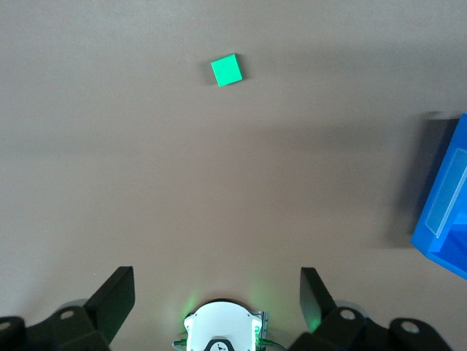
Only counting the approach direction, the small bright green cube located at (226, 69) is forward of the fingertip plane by 0.244 meters.
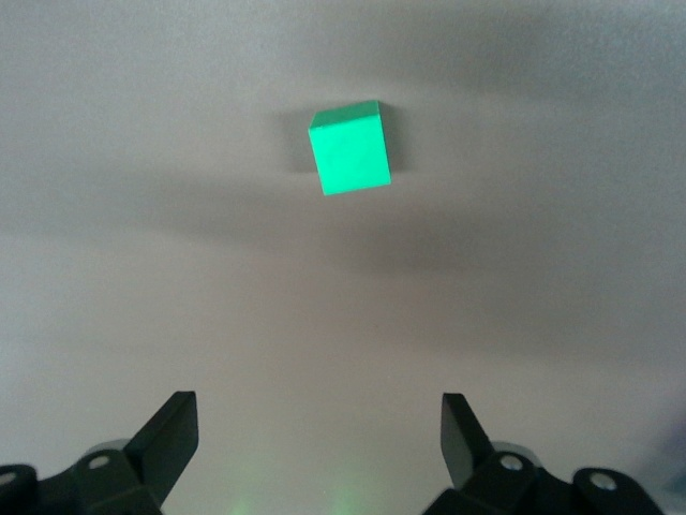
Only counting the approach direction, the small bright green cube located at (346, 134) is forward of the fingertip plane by 0.043 meters.
